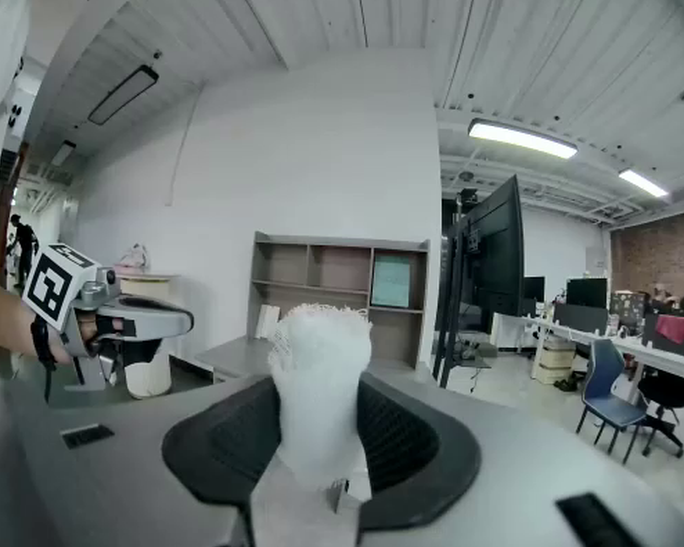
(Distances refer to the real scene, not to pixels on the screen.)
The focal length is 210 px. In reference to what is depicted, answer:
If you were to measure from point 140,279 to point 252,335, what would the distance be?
69.8cm

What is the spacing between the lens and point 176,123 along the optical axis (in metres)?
1.39

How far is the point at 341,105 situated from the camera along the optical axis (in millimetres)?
1128

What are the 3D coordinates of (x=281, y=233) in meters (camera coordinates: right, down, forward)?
(-0.347, -0.234, 1.161)

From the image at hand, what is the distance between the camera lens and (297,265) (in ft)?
3.75

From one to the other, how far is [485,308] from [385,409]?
137.1 cm

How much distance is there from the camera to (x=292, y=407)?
9.4 centimetres

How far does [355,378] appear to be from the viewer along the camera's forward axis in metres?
0.10

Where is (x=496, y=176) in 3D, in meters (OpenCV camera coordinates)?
(2.312, -1.417, 2.573)

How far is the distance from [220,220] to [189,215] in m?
0.34

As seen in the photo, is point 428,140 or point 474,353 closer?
point 428,140

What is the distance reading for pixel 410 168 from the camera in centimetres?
105.9

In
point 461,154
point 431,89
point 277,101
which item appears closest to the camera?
point 431,89

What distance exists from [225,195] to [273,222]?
0.45 m

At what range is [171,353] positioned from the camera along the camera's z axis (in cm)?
128.3

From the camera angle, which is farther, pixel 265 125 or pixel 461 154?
pixel 461 154

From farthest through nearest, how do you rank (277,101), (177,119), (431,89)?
(177,119) > (277,101) > (431,89)

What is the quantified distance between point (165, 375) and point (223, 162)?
4.856 feet

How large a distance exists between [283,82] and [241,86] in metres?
0.42

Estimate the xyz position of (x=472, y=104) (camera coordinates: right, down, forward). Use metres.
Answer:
(1.351, -1.681, 1.576)

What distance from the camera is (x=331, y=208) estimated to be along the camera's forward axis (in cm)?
111.7

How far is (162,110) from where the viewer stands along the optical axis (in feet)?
4.78
